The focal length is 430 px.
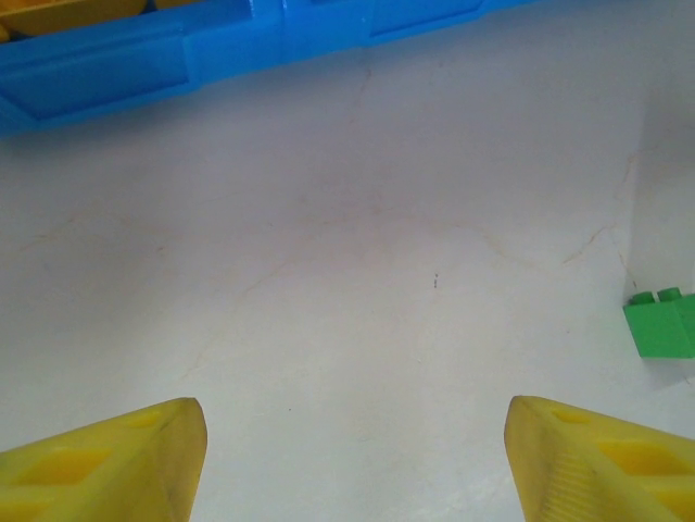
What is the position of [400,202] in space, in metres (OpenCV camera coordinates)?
(0.027, -0.030, 0.224)

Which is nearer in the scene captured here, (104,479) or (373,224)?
(104,479)

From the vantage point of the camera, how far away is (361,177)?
0.733 feet

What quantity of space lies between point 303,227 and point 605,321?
0.17m

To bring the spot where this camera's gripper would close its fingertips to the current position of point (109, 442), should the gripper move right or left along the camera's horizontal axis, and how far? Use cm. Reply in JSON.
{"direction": "left", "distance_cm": 4.2}

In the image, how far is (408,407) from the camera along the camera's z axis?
0.669ft

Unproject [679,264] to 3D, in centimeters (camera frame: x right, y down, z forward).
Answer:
(19.1, 0.3, 24.3)

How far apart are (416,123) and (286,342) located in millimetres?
136

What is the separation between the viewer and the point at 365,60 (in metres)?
0.24

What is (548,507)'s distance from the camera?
7.5cm

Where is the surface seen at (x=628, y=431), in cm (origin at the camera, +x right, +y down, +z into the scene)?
(4.8, 2.9, 7.2)

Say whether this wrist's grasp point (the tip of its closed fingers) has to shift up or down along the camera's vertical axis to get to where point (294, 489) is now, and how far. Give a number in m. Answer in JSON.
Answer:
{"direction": "down", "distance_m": 0.067}

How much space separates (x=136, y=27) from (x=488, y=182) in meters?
0.18

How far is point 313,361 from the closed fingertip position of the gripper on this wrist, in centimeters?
11.0

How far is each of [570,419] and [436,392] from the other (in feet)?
0.44

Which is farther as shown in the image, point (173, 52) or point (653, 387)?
point (653, 387)

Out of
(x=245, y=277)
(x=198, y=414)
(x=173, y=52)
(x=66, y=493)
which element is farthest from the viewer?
(x=245, y=277)

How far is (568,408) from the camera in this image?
0.08m

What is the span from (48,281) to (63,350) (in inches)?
1.27

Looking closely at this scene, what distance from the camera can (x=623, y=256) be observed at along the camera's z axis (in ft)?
0.78

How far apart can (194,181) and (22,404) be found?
0.400 ft

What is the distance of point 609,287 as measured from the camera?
23.3 centimetres

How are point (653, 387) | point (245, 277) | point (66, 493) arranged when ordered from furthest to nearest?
point (653, 387), point (245, 277), point (66, 493)

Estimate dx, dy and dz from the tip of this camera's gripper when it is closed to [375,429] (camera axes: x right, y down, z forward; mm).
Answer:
(11, 44, 106)

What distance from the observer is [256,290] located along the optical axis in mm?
204

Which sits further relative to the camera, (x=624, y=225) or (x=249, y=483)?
(x=624, y=225)

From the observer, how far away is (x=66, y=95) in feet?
0.56
